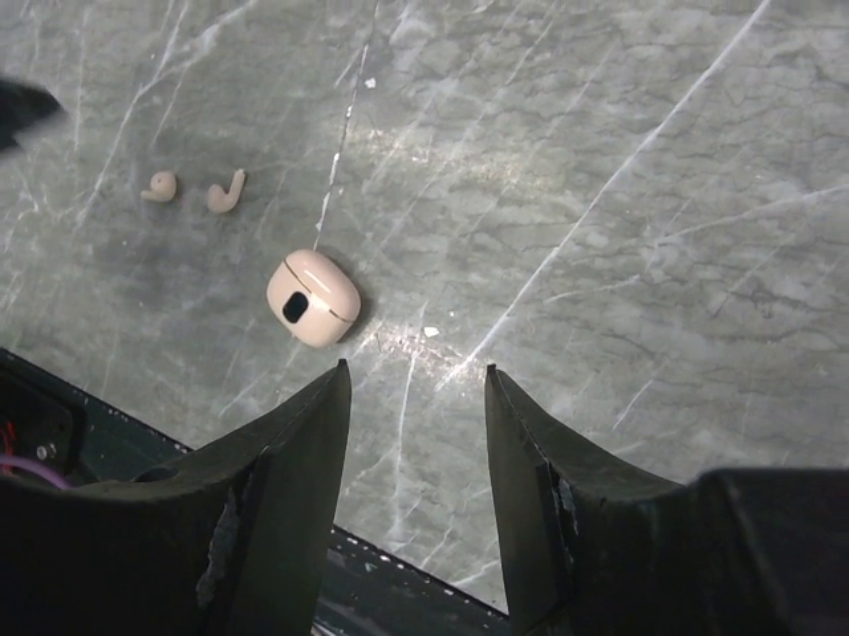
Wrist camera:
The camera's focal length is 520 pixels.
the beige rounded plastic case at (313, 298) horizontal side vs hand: Left.
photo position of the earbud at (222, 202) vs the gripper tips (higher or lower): Higher.
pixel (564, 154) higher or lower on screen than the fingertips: Higher.
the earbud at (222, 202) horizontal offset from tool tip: 0.127 m left.
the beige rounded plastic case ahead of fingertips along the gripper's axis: 0.106 m.
